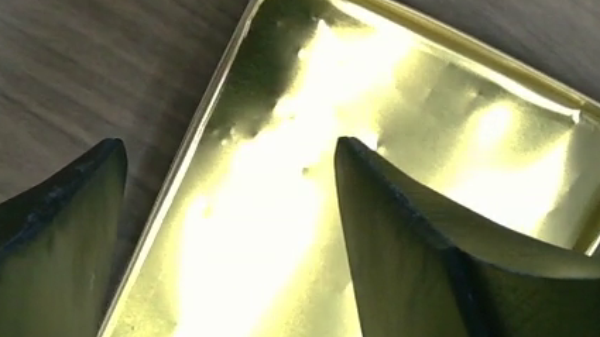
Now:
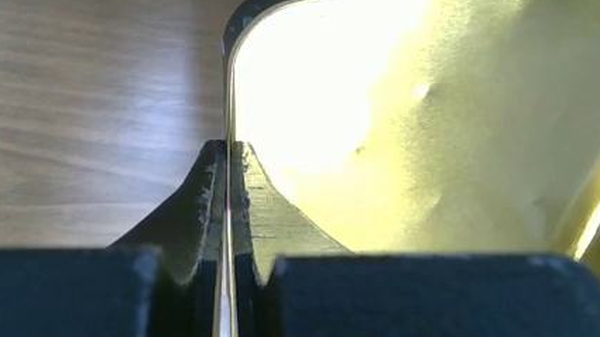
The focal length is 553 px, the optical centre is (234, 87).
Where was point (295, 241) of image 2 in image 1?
moved
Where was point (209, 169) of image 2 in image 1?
on the gripper
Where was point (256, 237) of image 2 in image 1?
moved
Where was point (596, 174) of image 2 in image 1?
out of view
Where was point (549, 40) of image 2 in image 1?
out of view
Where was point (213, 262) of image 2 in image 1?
on the gripper
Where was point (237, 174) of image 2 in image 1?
on the gripper
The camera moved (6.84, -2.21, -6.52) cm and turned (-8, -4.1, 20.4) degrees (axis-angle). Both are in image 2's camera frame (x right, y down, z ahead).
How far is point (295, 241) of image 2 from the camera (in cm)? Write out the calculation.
Same point in image 1: it moved, so can't triangulate
Depth by eye: about 8.2 cm
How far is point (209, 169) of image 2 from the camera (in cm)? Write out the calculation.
Same point in image 1: it moves with the camera, so can't triangulate
Depth by eye: about 11.9 cm
